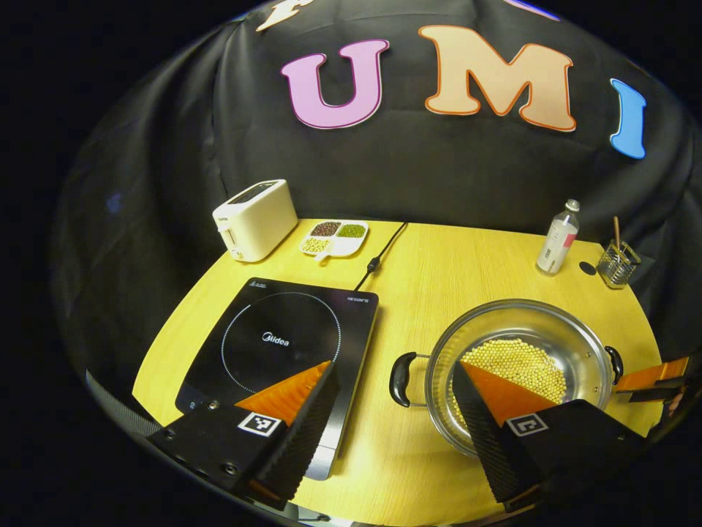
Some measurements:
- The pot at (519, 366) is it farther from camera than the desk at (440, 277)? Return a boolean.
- false
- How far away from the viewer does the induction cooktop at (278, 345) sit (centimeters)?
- 28.9cm
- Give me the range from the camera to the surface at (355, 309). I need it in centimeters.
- 33.0cm
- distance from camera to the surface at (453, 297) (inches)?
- 14.8in
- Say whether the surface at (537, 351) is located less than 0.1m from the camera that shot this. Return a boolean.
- false
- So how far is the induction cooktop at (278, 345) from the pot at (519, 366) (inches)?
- 13.0in
